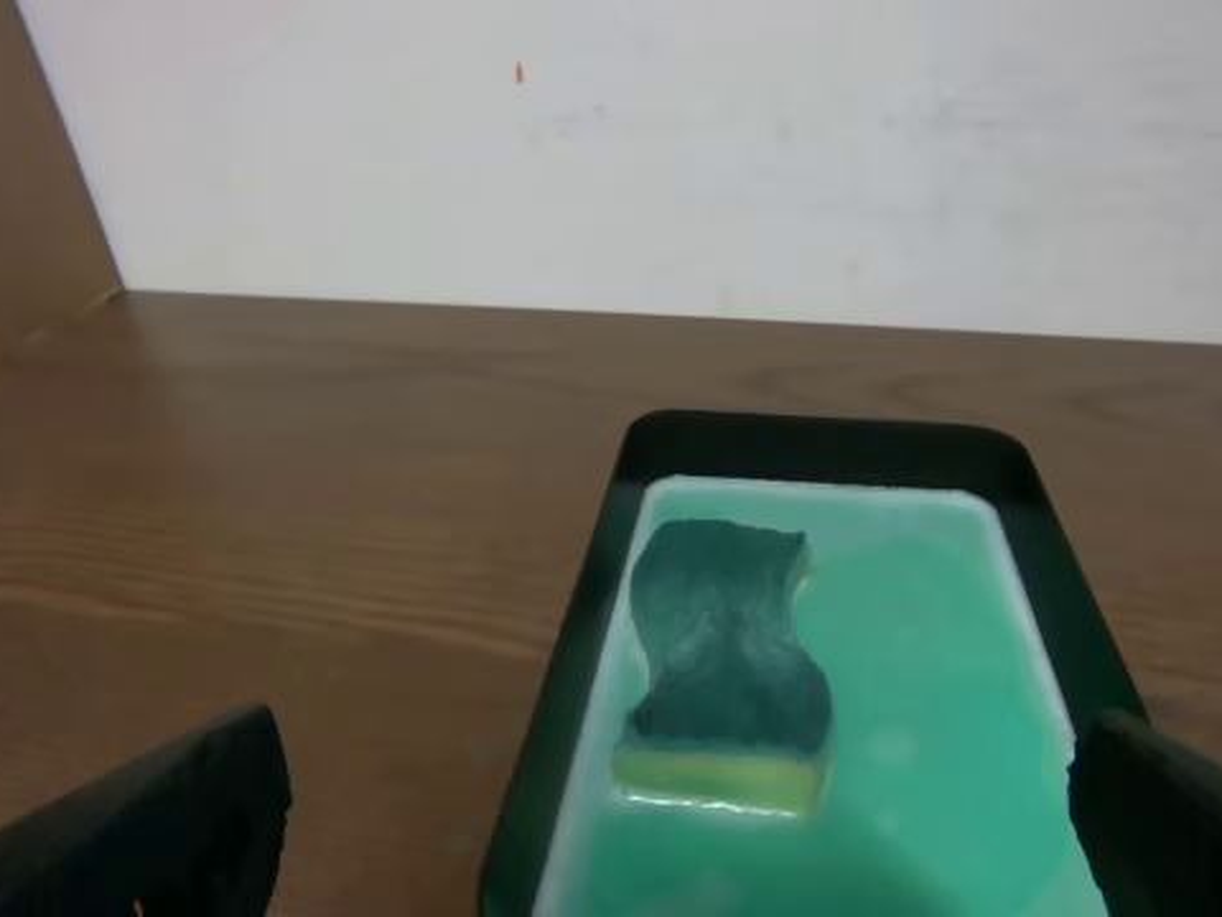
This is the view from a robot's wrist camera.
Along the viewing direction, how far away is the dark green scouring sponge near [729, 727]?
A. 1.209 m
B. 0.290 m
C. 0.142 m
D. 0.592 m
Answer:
B
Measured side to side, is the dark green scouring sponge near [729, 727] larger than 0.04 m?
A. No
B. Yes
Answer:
B
